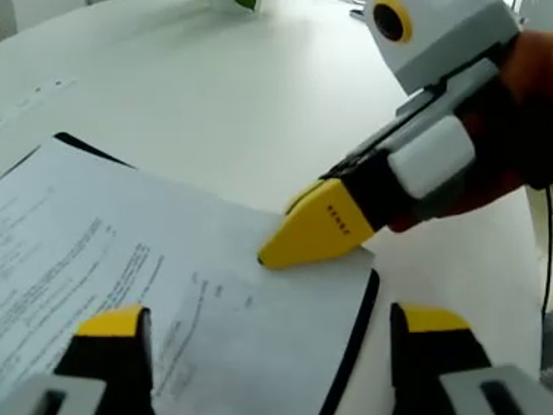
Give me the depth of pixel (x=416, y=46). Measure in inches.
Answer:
It's 5.1 inches away.
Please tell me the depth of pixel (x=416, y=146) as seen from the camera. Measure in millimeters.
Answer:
About 101 millimeters.
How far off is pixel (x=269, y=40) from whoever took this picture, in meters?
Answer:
The depth is 0.473 meters.
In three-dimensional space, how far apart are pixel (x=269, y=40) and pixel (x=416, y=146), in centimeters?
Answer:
Around 45.9 centimeters.
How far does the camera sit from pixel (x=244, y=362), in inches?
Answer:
The camera is 5.4 inches from pixel (x=244, y=362).
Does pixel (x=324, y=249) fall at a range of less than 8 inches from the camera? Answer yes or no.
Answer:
Yes
